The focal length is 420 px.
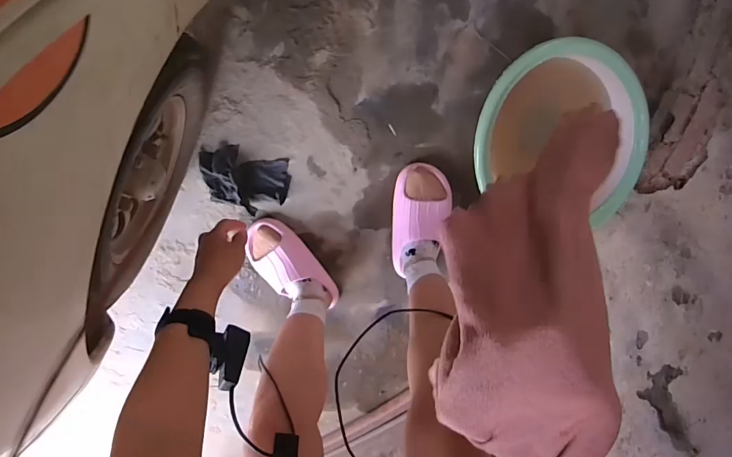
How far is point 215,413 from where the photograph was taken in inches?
44.81

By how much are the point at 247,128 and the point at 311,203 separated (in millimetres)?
191

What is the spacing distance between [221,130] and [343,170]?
24.0cm

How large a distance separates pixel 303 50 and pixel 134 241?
0.431 metres

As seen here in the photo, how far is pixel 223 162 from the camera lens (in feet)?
2.438

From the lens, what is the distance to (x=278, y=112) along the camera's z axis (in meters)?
0.729

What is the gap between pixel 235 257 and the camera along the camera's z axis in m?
0.512

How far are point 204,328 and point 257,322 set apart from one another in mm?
577

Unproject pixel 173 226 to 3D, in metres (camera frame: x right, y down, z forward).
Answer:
(-0.401, -0.002, 0.824)

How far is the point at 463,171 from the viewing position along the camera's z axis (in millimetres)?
783

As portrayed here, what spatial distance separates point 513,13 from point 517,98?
216 millimetres

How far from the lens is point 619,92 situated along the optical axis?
0.646 meters

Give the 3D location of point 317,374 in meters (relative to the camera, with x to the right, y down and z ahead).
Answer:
(-0.074, 0.241, 0.669)

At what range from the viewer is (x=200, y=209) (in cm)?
80.9

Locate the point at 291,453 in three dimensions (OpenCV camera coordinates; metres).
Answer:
(-0.084, 0.292, 0.484)

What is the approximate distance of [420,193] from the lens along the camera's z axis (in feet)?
2.578

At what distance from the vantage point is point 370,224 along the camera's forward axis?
33.51 inches

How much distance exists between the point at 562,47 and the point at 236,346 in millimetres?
636
